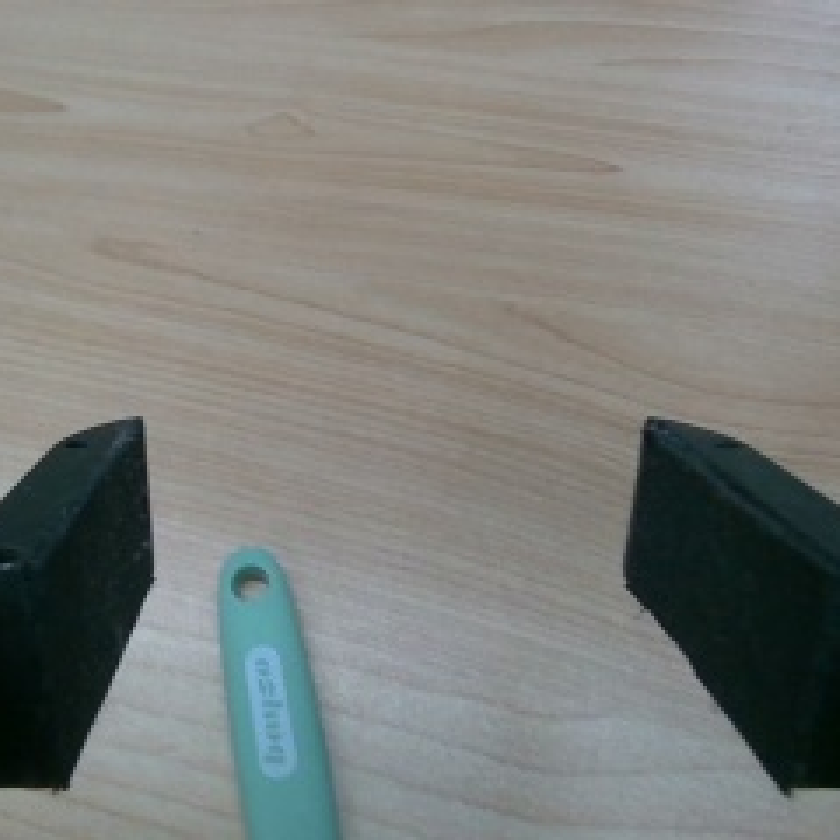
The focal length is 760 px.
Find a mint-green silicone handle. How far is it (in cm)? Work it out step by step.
Location: (285, 778)
Opposite edges: (229, 704), (312, 690)
Size in pixels = √((312 - 229)² + (704 - 690)²) = 84 px
Actual size ≈ 1.6 cm
Depth = focal length × actual size / size in pixels = 760 × 1.6 / 84 = 14.5 cm
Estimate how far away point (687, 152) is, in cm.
22.2
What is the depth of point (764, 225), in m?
0.21
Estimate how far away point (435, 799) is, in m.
0.14
